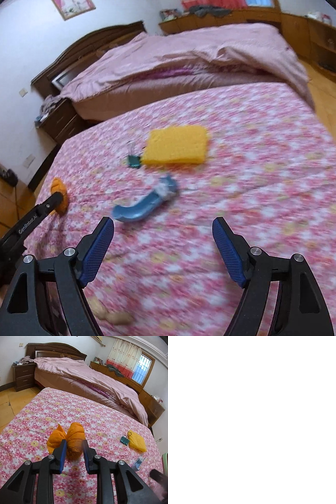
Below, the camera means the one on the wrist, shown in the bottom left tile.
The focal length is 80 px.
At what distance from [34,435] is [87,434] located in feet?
0.35

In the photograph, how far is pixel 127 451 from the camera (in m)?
0.17

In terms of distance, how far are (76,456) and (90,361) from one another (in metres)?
3.62

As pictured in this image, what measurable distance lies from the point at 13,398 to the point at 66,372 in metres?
0.95

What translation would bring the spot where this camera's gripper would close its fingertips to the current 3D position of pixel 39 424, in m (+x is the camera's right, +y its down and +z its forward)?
(-0.077, -0.029, 0.015)

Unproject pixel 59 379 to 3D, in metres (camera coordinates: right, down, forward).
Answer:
(-0.296, -0.509, 0.860)

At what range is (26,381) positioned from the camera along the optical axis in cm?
105.3

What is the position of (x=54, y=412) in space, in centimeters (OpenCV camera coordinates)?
(-7.1, -1.7, 18.3)

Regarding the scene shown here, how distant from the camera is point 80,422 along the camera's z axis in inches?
7.46

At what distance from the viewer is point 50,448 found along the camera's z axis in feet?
0.39

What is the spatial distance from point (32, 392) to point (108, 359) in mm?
3159

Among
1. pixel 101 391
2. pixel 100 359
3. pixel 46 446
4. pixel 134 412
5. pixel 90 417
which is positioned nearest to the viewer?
pixel 46 446

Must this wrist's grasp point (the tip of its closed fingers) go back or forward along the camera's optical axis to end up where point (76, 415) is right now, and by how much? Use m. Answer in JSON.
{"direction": "forward", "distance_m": 0.074}

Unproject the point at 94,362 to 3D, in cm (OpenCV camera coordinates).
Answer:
(50.9, -236.2, 265.4)

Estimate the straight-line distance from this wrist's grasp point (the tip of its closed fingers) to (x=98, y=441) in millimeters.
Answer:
61

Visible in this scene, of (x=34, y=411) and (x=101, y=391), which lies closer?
(x=34, y=411)

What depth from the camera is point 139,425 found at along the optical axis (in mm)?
310

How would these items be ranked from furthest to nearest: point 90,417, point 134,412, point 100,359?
point 100,359 → point 134,412 → point 90,417

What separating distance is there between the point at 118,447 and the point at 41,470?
17.2cm

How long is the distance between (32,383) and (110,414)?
1575 mm

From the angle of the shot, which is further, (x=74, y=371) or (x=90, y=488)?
(x=74, y=371)

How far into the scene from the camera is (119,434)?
20.8 centimetres

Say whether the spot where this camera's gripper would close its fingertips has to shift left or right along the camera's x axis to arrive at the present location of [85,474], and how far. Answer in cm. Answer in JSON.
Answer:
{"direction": "right", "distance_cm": 1.9}

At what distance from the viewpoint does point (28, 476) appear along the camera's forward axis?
41mm

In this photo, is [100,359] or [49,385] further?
[100,359]

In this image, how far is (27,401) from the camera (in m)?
0.94

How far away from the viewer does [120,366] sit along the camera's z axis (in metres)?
2.41
